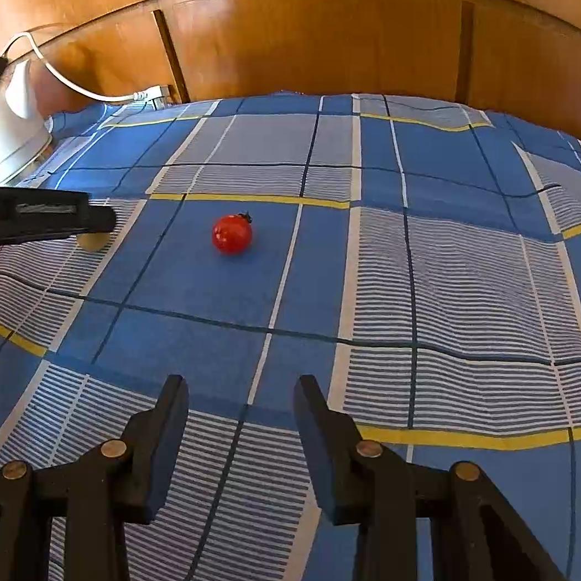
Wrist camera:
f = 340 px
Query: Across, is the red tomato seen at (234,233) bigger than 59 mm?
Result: no
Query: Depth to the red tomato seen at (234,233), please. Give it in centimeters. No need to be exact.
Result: 21 cm
